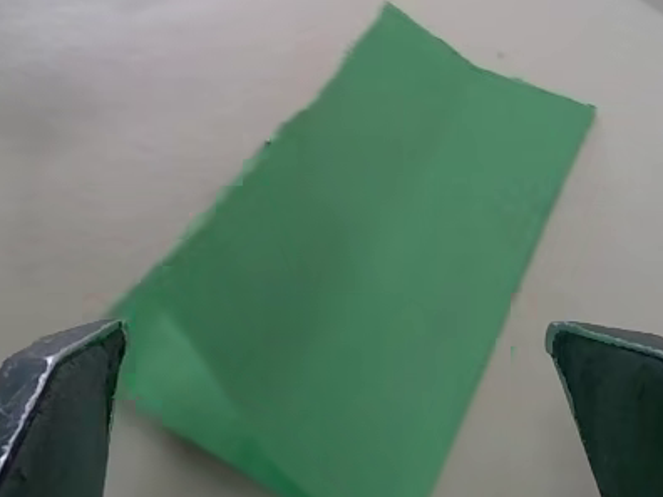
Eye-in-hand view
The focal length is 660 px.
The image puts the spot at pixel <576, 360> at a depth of 3.9 inches.
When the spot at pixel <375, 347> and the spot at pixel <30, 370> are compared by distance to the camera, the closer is the spot at pixel <30, 370>.
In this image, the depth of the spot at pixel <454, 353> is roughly 5.6 inches.
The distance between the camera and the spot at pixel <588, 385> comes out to 3.7 inches.
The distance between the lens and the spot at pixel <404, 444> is 5.1 inches.
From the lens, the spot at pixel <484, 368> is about 5.6 inches away.
